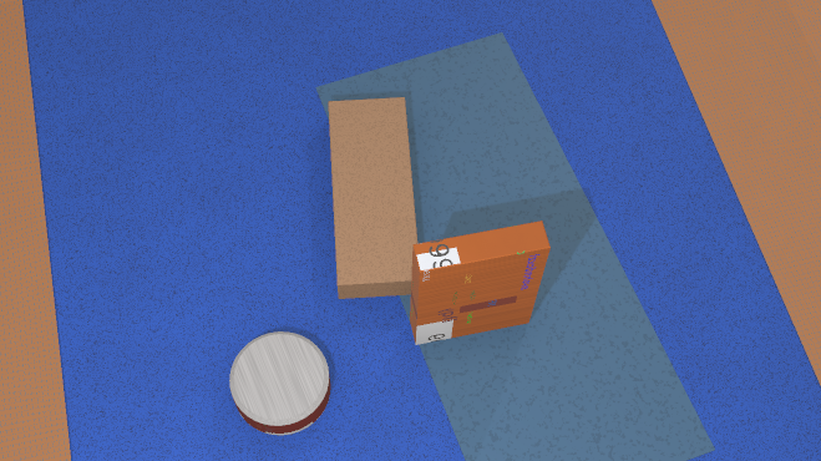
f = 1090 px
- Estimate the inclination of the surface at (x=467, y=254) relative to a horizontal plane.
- 1°.
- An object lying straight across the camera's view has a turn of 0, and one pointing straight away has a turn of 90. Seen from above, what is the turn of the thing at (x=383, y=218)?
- 86°.
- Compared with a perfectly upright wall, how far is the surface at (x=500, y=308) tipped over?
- 0°.
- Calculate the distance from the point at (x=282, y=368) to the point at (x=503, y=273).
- 21 cm.
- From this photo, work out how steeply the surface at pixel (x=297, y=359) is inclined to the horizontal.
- 0°.
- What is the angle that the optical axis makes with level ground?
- 62°.
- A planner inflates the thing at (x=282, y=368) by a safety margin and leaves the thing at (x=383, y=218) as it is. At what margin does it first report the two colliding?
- 6 cm.
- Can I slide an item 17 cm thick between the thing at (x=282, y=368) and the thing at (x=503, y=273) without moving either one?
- No.
